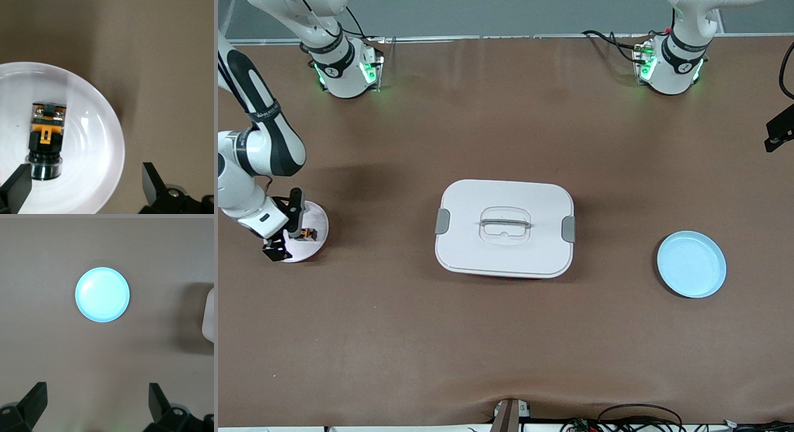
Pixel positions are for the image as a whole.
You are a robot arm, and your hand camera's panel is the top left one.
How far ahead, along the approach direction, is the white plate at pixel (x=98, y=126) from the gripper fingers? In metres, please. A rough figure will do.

0.04 metres more.

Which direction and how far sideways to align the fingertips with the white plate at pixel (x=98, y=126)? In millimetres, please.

10 millimetres right to line up with the white plate at pixel (x=98, y=126).

